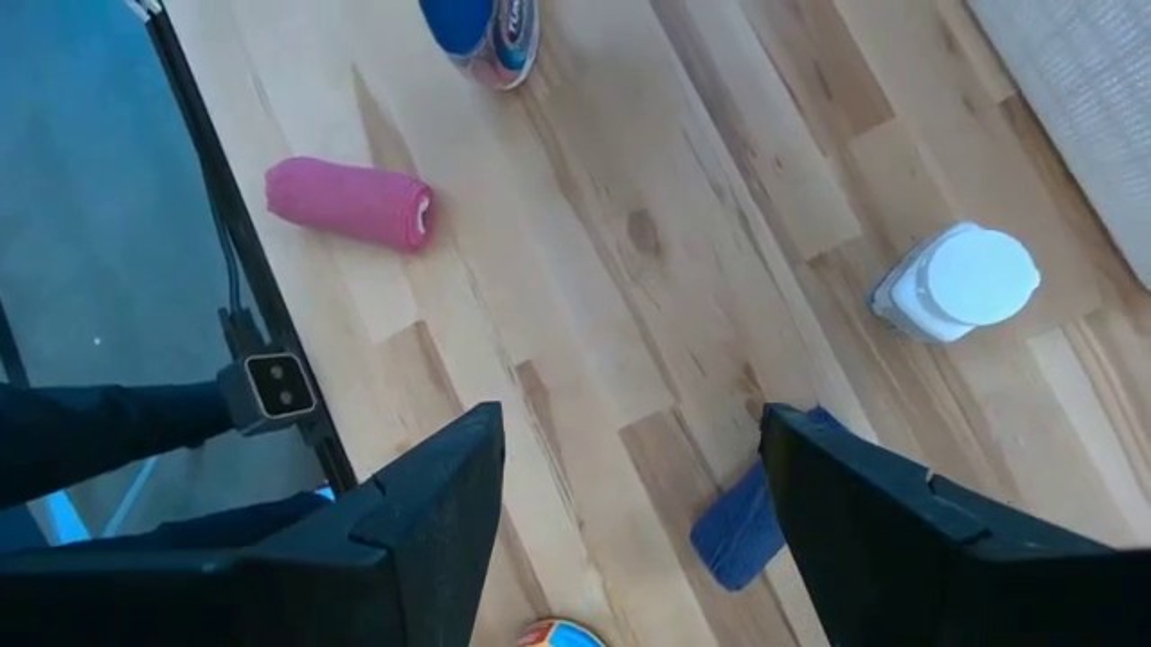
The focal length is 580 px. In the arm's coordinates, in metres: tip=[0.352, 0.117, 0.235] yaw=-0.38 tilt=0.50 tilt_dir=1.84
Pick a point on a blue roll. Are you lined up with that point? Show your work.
Blue roll: pixel (736, 527)
Going straight down, the gripper lands at: (733, 373)
Offset right in the picture ≈ 0.004 m
Offset up in the picture ≈ -0.079 m
Picture right, in the arm's axes = (cos(yaw), sin(yaw)) = (cos(-0.38), sin(-0.38)) = (0.929, -0.371)
Picture up, in the arm's axes = (-sin(yaw), cos(yaw)) = (0.371, 0.929)
Move = offset right * picture right + offset up * picture up = 0.004 * (0.929, -0.371) + (-0.079) * (0.371, 0.929) = (-0.026, -0.075) m
Goal = tip + move = (0.352, 0.117) + (-0.026, -0.075) = (0.326, 0.042) m
Distance to move = sqrt((-0.026)^2 + (-0.075)^2) = 0.079 m
Lined up (within 0.02 m)? 0.079 >= 0.02, so no
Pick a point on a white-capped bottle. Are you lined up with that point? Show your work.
White-capped bottle: pixel (959, 284)
Going straight down, the gripper lands at: (733, 373)
Offset right in the picture ≈ 0.096 m
Offset up in the picture ≈ 0.042 m
Picture right, in the arm's axes = (cos(yaw), sin(yaw)) = (cos(-0.38), sin(-0.38)) = (0.929, -0.371)
Picture up, in the arm's axes = (-sin(yaw), cos(yaw)) = (0.371, 0.929)
Move = offset right * picture right + offset up * picture up = 0.096 * (0.929, -0.371) + 0.042 * (0.371, 0.929) = (0.105, 0.003) m
Goal = tip + move = (0.352, 0.117) + (0.105, 0.003) = (0.457, 0.120) m
Distance to move = sqrt(0.105^2 + 0.003^2) = 0.105 m
Lined up (within 0.02 m)? 0.105 >= 0.02, so no
